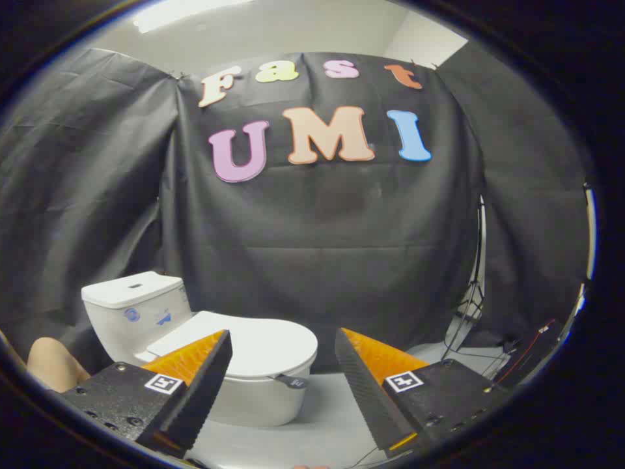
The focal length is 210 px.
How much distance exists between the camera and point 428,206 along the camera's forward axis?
740 mm

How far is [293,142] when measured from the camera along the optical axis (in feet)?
2.504

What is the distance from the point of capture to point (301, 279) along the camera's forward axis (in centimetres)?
76.2

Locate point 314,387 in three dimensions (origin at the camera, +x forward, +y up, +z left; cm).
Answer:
(46.6, -52.9, -2.5)

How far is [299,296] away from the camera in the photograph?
29.92 inches

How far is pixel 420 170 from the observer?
748 millimetres

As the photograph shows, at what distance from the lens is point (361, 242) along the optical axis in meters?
0.755

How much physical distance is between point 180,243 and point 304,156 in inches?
26.01

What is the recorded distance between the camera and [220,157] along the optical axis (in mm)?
783

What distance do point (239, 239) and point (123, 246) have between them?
48.7 cm

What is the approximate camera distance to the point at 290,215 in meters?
0.770

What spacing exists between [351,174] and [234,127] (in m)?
0.565

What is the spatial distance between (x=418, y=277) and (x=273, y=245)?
0.592 meters

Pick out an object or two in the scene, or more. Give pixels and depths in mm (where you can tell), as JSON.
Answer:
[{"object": "tank", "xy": [137, 312], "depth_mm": 324}, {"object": "toilet lid", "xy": [258, 342]}]

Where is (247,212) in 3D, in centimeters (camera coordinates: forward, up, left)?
(77.0, 10.0, 24.5)
